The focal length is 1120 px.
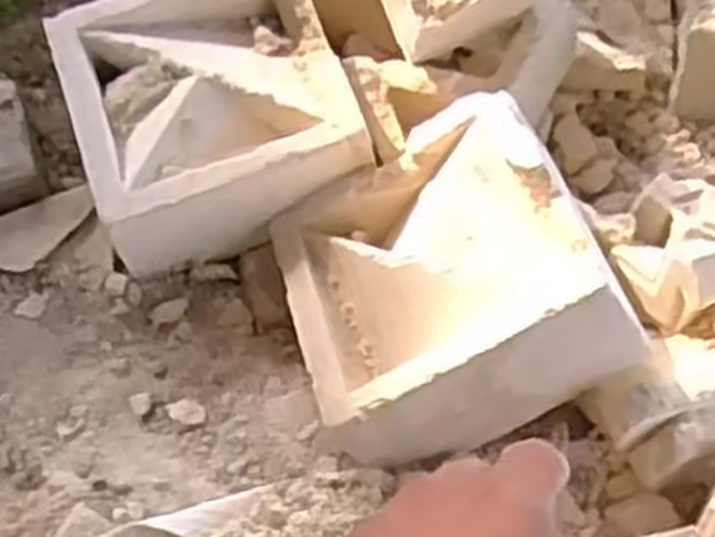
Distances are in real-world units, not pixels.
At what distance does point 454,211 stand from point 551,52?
0.191 metres

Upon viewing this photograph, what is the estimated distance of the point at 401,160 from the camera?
81.3cm

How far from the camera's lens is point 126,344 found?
0.831 metres

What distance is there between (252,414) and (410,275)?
0.493 ft

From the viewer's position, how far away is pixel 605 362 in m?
0.696

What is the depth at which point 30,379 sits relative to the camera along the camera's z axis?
2.667 ft

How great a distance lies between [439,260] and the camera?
749mm

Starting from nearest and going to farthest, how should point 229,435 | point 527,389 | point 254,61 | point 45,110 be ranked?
1. point 527,389
2. point 229,435
3. point 254,61
4. point 45,110

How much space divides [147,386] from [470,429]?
0.242 metres

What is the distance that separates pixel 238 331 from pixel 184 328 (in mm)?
43

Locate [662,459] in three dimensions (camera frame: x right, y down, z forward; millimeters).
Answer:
(197, 124, 723)

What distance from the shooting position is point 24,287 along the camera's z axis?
0.849 metres

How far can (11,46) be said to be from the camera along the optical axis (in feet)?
3.339

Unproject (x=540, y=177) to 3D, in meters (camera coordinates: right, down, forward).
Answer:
(0.120, -0.059, 0.742)

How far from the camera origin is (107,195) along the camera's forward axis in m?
0.799

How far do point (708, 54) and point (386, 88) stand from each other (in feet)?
0.885

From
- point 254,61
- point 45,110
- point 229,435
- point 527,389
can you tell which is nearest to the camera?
point 527,389

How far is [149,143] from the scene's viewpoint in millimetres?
827

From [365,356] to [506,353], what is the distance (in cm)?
12.7

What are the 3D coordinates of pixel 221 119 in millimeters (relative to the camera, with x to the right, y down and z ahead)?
(-100, -110, 833)

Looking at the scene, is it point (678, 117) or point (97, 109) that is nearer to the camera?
point (97, 109)

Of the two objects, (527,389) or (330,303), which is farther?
(330,303)
